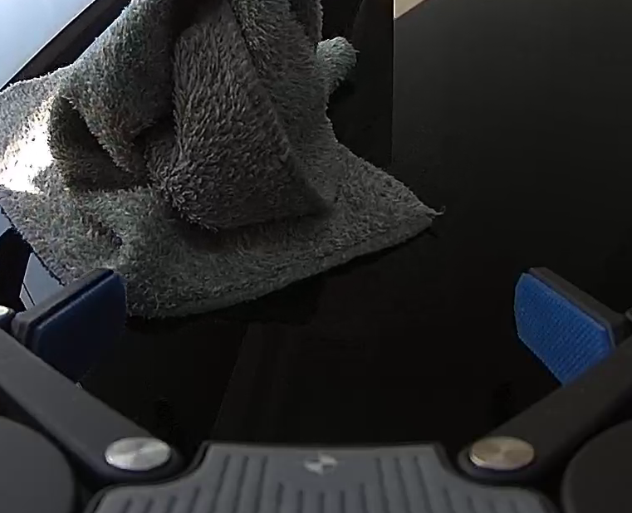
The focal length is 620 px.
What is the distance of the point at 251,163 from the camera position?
0.178m

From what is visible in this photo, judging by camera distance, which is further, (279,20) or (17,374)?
(279,20)

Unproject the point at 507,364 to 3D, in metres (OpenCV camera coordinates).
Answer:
(0.054, 0.033, 0.171)

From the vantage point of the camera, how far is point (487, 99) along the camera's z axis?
262 millimetres

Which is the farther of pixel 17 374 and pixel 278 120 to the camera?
pixel 278 120

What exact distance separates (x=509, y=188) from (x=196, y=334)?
0.125m

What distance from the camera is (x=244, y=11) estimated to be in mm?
165

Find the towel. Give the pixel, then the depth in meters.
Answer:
[211, 146], 0.176 meters

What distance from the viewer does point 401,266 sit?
0.657 ft

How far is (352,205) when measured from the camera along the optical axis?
8.20 inches

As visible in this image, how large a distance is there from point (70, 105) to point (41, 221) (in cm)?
4.8

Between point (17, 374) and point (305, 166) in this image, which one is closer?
point (17, 374)

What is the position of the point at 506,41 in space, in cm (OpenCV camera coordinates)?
(9.9, -10.9, 29.5)

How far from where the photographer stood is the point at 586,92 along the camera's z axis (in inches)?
10.36

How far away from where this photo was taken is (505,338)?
17.8cm

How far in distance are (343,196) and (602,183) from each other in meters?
0.102

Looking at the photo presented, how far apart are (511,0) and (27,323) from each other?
1.071ft

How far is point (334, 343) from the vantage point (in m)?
0.180
